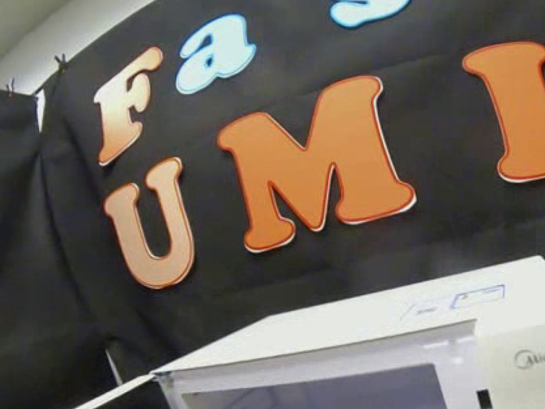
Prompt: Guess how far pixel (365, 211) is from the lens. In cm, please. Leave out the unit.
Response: 74.3

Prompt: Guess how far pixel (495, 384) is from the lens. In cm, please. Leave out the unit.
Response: 21.7

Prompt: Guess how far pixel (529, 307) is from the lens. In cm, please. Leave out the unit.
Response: 23.4

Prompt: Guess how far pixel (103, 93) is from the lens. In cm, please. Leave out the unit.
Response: 112.7

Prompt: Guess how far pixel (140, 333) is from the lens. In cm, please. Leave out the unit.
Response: 101.3

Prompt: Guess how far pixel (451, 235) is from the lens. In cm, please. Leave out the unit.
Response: 66.6

